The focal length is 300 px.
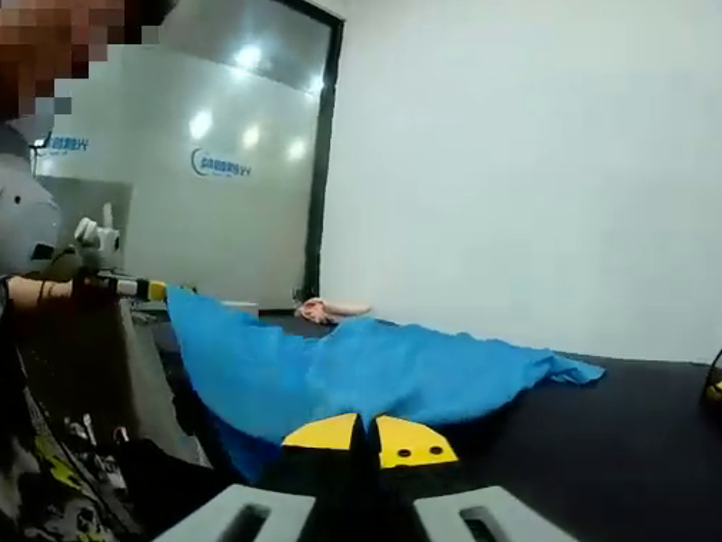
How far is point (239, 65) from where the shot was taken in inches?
37.71

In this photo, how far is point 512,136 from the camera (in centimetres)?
67.7

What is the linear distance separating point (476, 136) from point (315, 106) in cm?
82.0

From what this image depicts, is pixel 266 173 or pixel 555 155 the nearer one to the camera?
pixel 555 155

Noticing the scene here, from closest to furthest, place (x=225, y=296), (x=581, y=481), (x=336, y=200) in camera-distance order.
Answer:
(x=581, y=481) → (x=225, y=296) → (x=336, y=200)

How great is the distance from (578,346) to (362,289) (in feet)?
2.415

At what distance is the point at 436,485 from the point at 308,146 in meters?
1.347

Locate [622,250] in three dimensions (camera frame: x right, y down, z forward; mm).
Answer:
(576, -47, 476)

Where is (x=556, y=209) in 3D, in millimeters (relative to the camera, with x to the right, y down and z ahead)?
(467, -150, 599)

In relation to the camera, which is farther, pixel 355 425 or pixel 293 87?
pixel 293 87

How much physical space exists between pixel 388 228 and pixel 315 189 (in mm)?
445

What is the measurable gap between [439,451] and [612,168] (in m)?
0.746

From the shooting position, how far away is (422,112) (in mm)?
895

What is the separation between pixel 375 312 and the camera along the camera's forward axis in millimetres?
1032

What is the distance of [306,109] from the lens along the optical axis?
1212 millimetres

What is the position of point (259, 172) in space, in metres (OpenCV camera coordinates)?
(-0.399, -0.387, 1.090)

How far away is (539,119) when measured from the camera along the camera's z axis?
0.614 m

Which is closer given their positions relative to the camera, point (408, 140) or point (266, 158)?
point (408, 140)

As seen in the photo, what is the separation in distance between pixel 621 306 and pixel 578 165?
0.346 meters

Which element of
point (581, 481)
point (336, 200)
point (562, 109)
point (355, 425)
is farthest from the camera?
point (336, 200)

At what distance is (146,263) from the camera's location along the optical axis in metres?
0.829

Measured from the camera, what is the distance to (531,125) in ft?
2.082

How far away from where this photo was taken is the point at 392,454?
0.079m
